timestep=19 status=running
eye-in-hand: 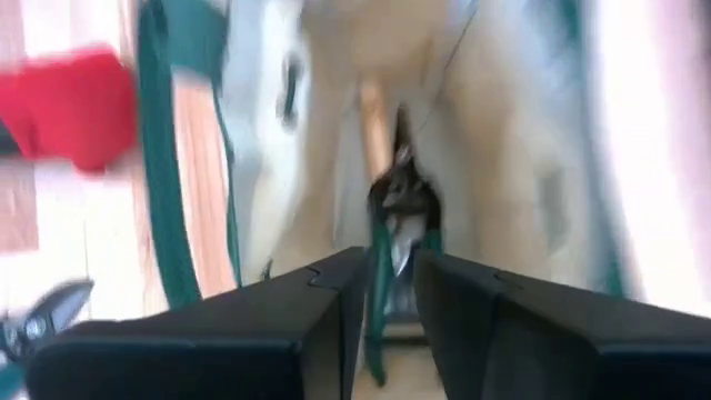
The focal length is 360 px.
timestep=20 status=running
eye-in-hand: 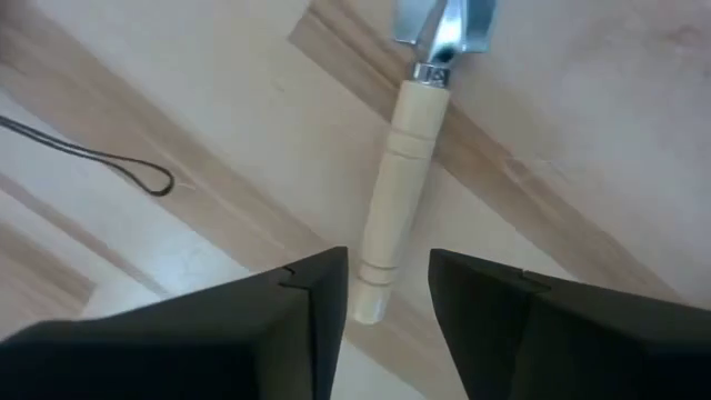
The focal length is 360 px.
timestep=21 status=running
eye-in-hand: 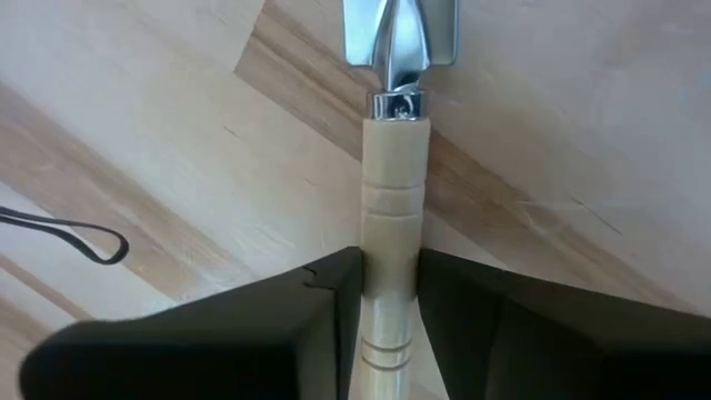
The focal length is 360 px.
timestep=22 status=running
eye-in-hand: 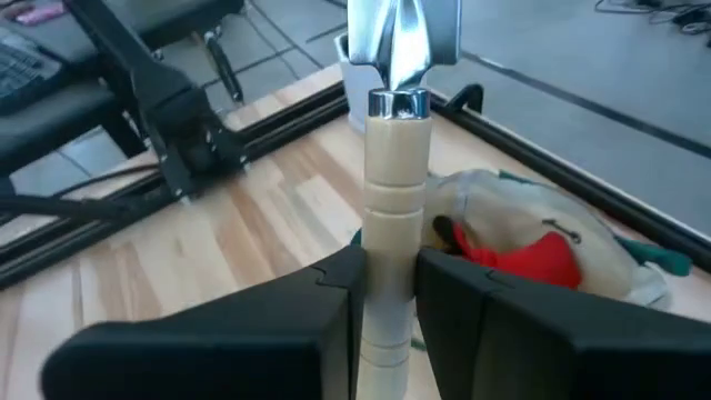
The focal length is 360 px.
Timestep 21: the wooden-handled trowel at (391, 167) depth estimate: 8.3 cm
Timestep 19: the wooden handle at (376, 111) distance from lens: 23.8 cm
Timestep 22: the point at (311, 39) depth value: 296.0 cm
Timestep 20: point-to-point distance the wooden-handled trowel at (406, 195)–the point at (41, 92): 15.0 cm
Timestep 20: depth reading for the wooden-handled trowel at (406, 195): 12.5 cm
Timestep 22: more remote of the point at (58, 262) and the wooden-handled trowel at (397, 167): the point at (58, 262)
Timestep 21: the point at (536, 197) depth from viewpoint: 8.9 cm
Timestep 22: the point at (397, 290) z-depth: 9.8 cm
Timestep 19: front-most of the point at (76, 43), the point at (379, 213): the point at (379, 213)
